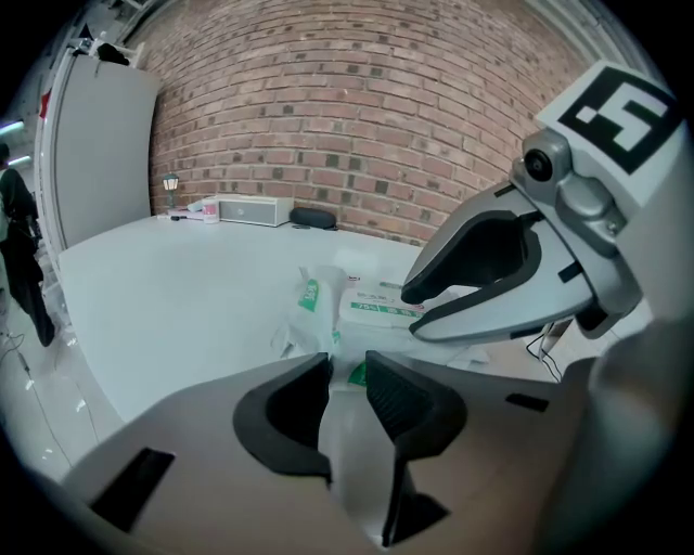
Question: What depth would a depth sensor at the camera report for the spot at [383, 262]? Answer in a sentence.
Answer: The spot at [383, 262] has a depth from the camera of 13.8 inches.

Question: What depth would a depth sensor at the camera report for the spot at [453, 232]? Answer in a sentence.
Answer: The spot at [453, 232] has a depth from the camera of 4.0 inches.

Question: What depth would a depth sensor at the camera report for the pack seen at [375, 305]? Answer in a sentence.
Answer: The pack seen at [375, 305] has a depth from the camera of 5.3 inches.

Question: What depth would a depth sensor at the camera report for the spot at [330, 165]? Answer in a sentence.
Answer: The spot at [330, 165] has a depth from the camera of 18.9 inches.

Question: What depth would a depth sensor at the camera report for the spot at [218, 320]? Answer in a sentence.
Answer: The spot at [218, 320] has a depth from the camera of 5.4 inches.

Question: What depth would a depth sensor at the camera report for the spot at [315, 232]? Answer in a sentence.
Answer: The spot at [315, 232] has a depth from the camera of 18.7 inches.

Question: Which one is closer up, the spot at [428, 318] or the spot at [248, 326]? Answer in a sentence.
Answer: In the comparison between the spot at [428, 318] and the spot at [248, 326], the closer to the camera is the spot at [428, 318].

